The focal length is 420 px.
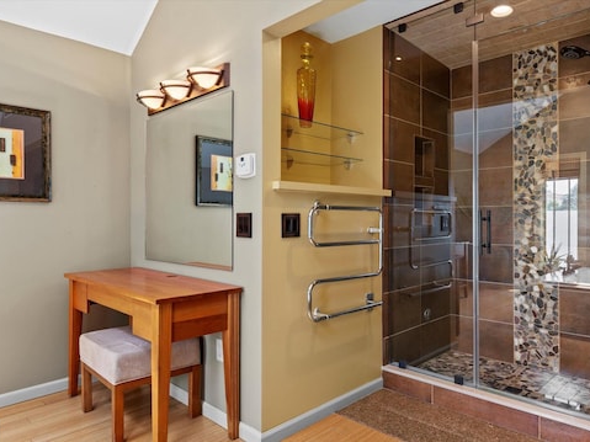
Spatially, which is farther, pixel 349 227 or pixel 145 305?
pixel 349 227

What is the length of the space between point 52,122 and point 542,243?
3579 millimetres

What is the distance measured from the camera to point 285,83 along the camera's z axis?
279 cm

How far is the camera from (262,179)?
2135mm

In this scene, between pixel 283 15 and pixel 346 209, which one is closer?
pixel 283 15

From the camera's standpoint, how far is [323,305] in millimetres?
2457

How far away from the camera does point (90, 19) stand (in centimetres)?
290

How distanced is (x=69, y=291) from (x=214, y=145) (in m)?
1.38

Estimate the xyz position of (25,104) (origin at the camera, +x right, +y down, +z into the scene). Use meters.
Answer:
(-1.69, -0.73, 2.75)

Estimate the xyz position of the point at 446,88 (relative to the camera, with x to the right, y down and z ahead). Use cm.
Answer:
(121, -106, 329)

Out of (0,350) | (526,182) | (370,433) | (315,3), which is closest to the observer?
(315,3)

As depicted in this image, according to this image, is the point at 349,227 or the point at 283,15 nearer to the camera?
the point at 283,15

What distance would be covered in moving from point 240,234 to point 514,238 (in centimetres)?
224

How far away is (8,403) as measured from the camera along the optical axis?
2.67m

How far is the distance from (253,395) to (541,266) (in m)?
2.40

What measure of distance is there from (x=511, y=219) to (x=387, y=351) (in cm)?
145

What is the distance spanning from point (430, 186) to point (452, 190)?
0.19 meters

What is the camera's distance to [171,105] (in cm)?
283

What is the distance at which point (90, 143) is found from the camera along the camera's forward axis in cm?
304

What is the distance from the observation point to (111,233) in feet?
10.3

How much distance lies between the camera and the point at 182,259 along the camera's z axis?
8.96ft

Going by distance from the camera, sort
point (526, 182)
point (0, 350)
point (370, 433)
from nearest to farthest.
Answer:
1. point (370, 433)
2. point (0, 350)
3. point (526, 182)

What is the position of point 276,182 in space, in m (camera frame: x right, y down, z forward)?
(-0.09, -0.19, 2.14)
